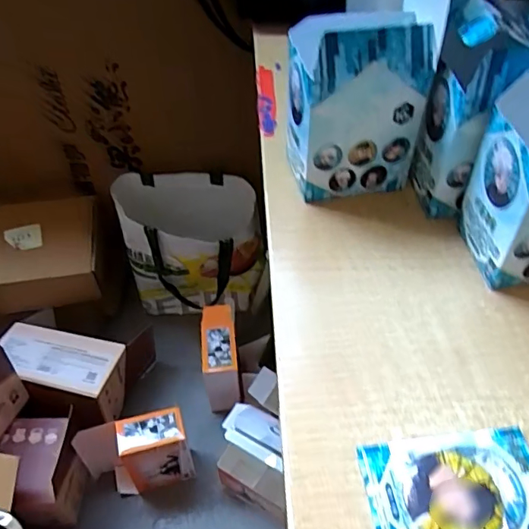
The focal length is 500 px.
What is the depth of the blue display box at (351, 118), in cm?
41.1
